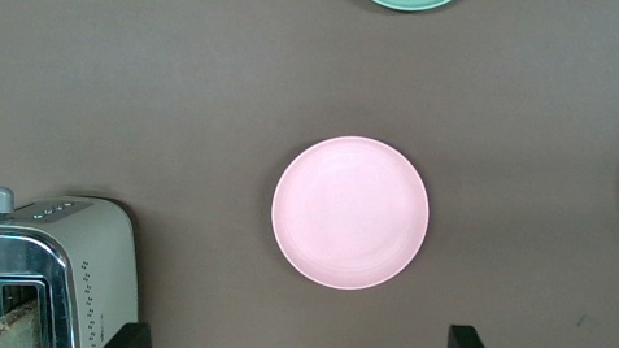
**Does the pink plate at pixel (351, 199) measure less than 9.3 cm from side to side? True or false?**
false

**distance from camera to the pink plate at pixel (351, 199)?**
66.2 cm

